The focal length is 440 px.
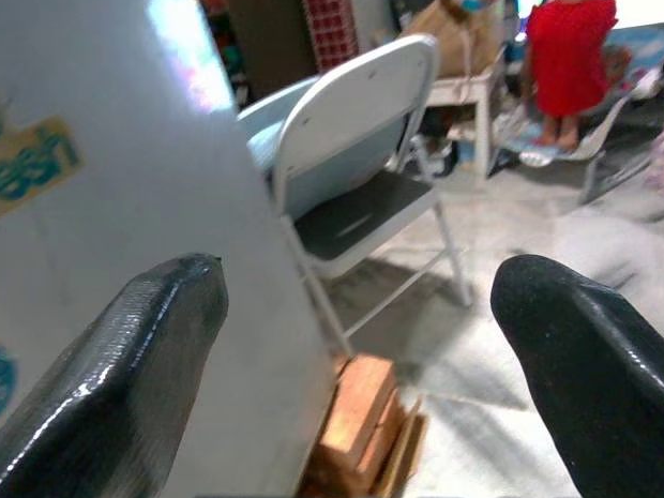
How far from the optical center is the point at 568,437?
7.8 centimetres

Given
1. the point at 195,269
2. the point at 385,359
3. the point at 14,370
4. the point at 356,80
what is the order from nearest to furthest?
1. the point at 195,269
2. the point at 14,370
3. the point at 356,80
4. the point at 385,359

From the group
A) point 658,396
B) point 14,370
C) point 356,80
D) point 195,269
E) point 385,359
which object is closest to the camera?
point 658,396

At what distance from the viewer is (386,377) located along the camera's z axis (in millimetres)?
855

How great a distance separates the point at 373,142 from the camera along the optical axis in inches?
37.09

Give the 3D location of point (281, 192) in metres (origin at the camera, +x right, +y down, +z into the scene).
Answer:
(-0.093, -0.103, 0.798)

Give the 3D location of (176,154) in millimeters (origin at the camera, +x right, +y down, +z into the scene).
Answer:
(-172, -104, 481)

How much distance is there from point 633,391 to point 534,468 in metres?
0.930

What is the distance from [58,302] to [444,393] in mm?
858

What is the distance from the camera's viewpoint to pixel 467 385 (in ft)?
3.294

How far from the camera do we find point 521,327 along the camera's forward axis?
0.093m

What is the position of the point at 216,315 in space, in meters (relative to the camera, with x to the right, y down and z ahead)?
(-0.026, 0.015, 0.096)

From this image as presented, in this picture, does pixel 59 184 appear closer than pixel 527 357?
No

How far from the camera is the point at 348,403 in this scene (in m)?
0.821

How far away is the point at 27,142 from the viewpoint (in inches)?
13.18

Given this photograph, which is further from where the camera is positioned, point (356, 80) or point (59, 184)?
point (356, 80)

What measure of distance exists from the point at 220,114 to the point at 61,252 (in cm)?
26.8

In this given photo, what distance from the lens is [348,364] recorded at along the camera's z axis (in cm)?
89.2

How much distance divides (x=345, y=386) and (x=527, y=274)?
804 millimetres

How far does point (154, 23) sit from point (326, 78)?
0.993 ft

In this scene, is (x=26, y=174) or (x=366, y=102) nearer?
(x=26, y=174)

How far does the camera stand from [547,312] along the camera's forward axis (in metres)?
0.083

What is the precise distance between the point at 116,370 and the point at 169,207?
439 millimetres
